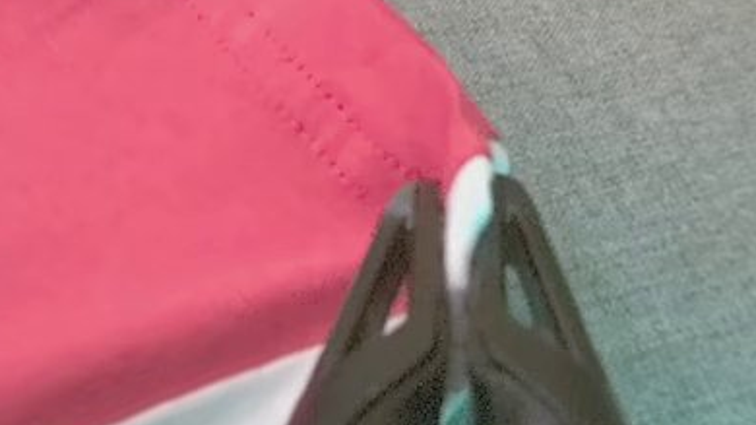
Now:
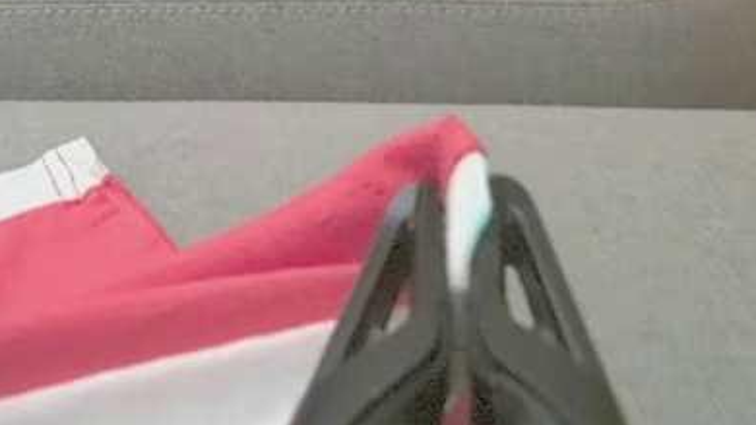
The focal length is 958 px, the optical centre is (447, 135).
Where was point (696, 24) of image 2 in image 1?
out of view
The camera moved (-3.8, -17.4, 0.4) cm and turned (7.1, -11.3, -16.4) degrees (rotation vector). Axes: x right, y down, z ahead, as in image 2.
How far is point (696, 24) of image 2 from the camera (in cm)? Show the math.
In image 1: out of view, so can't triangulate
Depth by eye ≈ 50.9 cm
